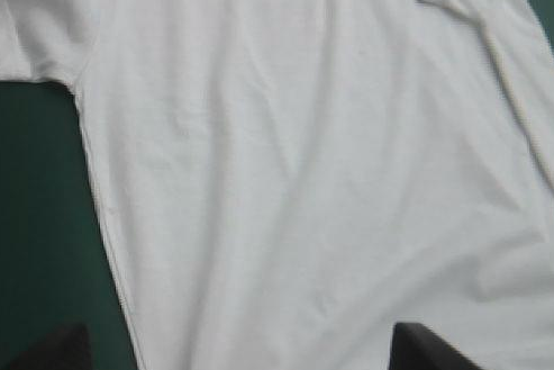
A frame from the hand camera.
[request] how far forward along the gripper's axis is the T-shirt seen at (334, 219) relative to the finger tips
[reply] 27.9 centimeters.
[request] Where does the T-shirt seen at (334, 219) sit laterally compared with the fingertips?
[reply] Right: 7.1 centimeters.
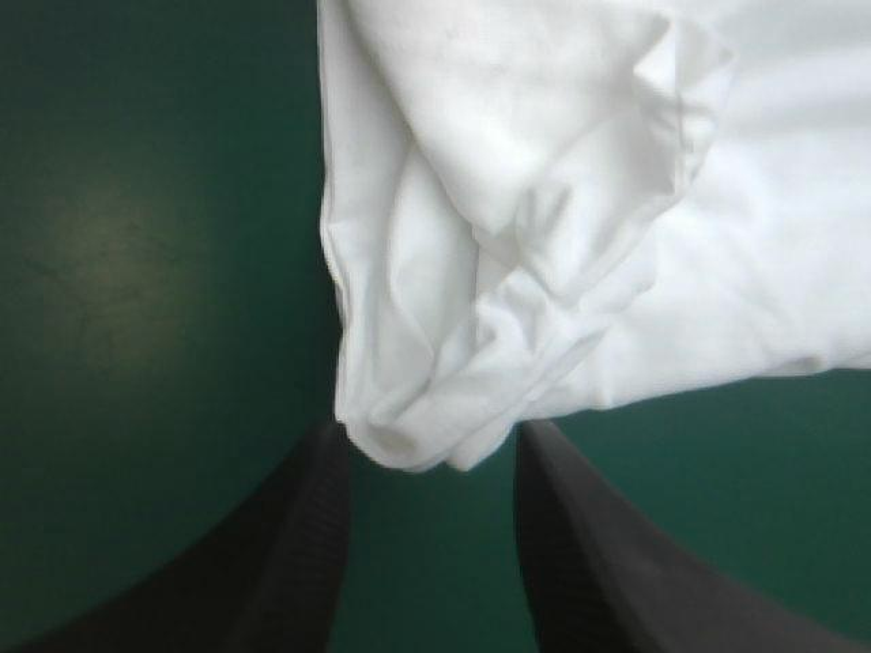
[request] how far forward along the gripper's axis is the T-shirt seen at (545, 216) relative to the finger tips
[reply] 5.7 centimeters.
[request] Where does the T-shirt seen at (545, 216) sit laterally compared with the fingertips?
[reply] Right: 2.7 centimeters.
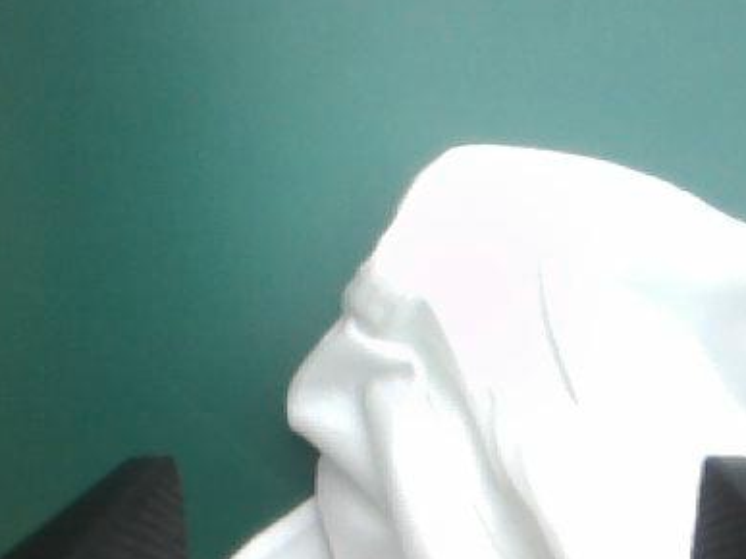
[request] how far forward along the gripper's axis is the T-shirt seen at (600, 438) relative to the finger tips
[reply] 8.1 centimeters.
[request] Where does the T-shirt seen at (600, 438) sit laterally compared with the fingertips?
[reply] Right: 3.5 centimeters.
